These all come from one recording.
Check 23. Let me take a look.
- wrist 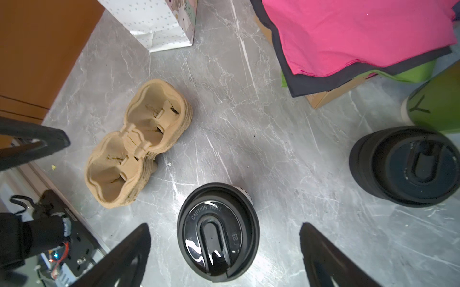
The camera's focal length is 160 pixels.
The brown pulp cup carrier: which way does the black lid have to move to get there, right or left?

Left

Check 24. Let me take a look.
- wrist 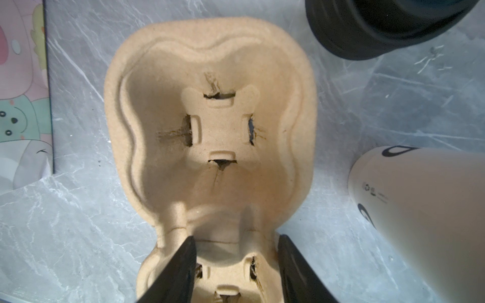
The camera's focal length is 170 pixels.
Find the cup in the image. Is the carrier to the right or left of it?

Left

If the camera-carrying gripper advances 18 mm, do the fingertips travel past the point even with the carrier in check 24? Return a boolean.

False

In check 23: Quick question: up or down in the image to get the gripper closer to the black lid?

Down

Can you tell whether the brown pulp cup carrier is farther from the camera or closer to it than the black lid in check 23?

Farther

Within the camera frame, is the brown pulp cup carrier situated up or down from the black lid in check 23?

Up

